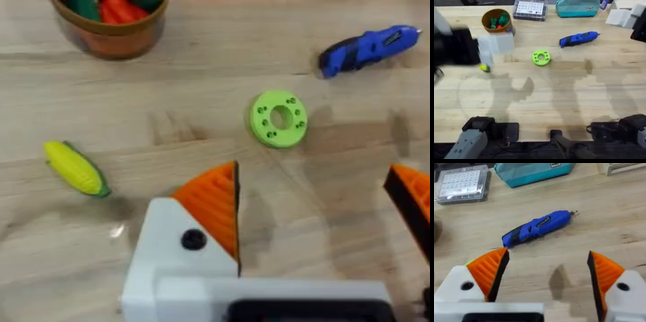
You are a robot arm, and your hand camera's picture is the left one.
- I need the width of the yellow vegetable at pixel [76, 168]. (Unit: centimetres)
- around 3.7cm
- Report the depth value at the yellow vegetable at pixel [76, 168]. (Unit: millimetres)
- around 380mm
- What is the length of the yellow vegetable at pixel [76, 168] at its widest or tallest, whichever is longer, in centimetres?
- around 9.5cm
